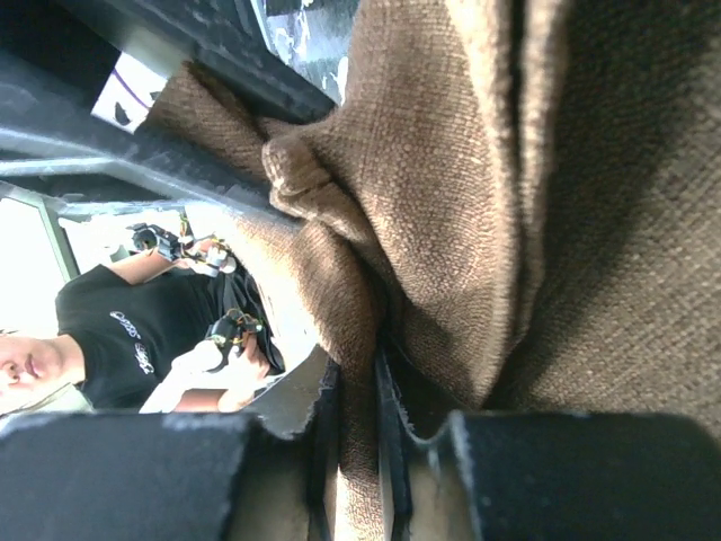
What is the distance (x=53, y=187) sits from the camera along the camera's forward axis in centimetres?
12.0

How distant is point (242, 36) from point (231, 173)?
26mm

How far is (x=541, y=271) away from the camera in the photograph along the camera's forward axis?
83 millimetres

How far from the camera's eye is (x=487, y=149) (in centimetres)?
8.0

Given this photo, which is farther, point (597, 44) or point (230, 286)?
point (230, 286)

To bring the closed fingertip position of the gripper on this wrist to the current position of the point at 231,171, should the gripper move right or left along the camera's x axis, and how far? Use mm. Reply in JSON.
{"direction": "left", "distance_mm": 24}

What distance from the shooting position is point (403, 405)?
0.081m

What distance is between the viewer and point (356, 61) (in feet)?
0.274

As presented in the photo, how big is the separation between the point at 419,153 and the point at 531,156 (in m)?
0.021

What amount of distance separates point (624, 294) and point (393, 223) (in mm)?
44

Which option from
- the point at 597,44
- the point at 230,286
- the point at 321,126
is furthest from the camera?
the point at 230,286

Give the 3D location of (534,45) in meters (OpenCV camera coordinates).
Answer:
(0.025, -0.034, 0.065)

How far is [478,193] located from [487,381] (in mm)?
42

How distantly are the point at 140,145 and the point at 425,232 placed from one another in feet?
0.188

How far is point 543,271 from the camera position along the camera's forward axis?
0.084 metres

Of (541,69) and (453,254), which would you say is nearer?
(541,69)

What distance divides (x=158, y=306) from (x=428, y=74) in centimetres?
93.0

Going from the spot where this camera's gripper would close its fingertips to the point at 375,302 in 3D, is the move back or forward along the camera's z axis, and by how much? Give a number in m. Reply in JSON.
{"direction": "back", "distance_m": 0.036}

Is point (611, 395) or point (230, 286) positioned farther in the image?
point (230, 286)

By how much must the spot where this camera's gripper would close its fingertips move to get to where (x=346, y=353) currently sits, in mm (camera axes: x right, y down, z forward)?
(-3, 0, -41)

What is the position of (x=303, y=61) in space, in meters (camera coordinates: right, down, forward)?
(-0.023, -0.079, 0.162)

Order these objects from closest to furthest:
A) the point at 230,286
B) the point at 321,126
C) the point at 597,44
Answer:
the point at 597,44, the point at 321,126, the point at 230,286

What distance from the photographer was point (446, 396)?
0.281ft

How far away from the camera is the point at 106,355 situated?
797mm

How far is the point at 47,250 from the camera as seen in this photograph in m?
2.349

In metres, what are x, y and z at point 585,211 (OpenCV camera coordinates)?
(0.038, -0.011, 0.075)

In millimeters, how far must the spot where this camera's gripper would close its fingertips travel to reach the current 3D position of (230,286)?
930
